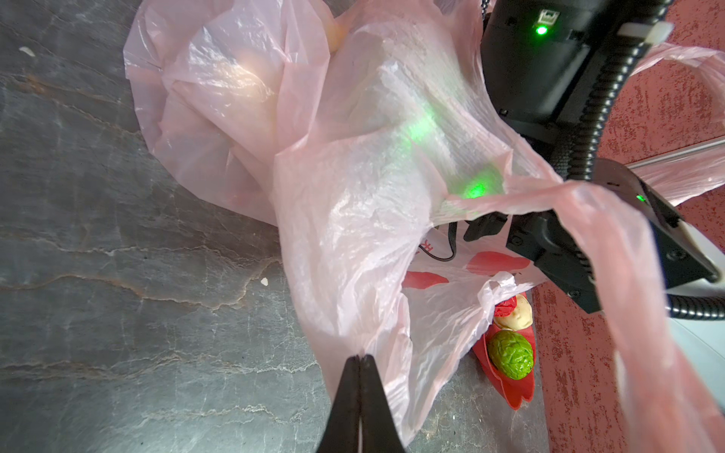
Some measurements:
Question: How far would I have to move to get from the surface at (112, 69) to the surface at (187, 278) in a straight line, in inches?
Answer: distance from the surface at (112, 69) to the surface at (187, 278) is roughly 5.6 in

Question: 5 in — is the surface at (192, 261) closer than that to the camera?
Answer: No.

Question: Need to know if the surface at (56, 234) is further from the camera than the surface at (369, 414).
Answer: Yes.

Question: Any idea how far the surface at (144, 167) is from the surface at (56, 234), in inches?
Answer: The surface at (144, 167) and the surface at (56, 234) are 2.2 in apart.

